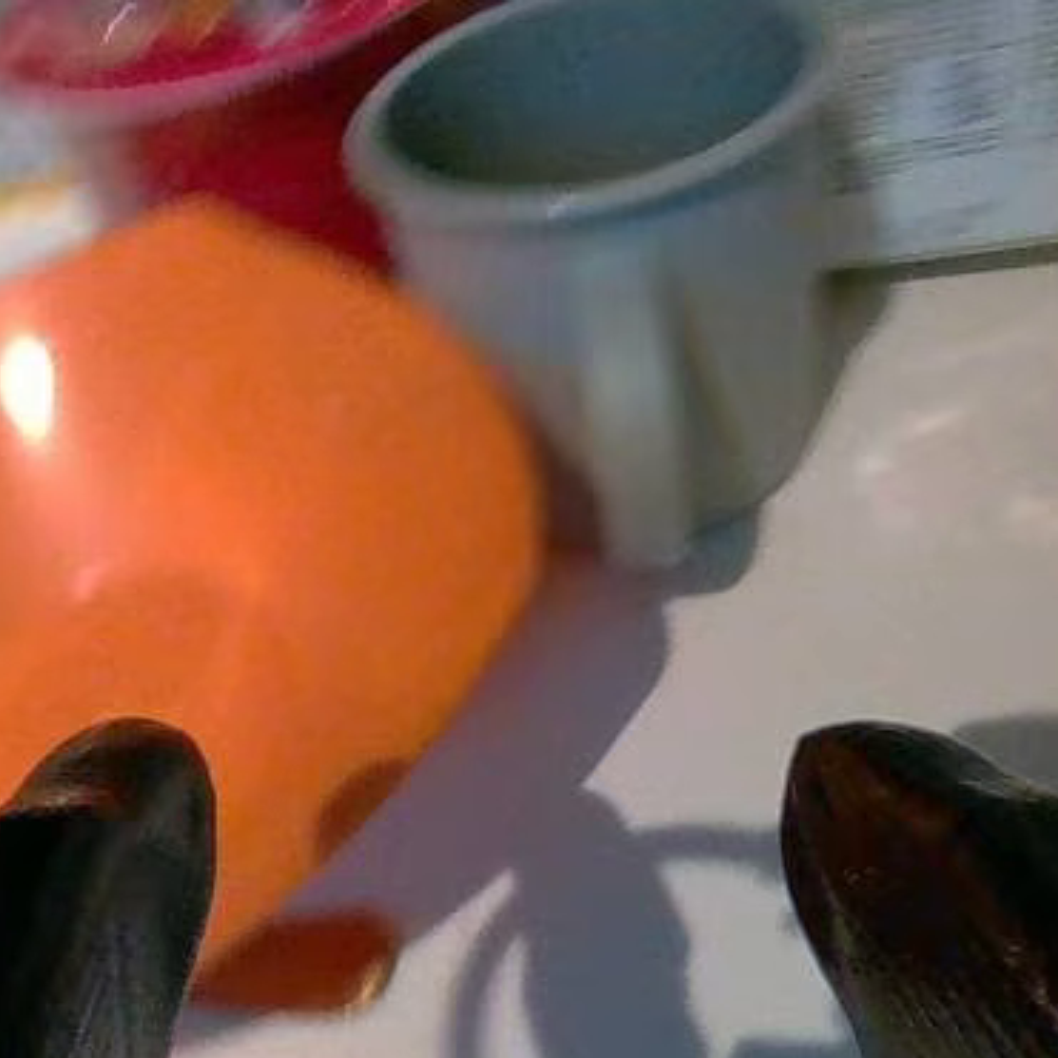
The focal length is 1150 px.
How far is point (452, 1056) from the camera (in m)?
0.178
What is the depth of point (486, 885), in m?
0.196
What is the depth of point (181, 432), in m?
0.241
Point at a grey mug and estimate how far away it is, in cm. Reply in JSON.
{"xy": [625, 198], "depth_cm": 17.6}
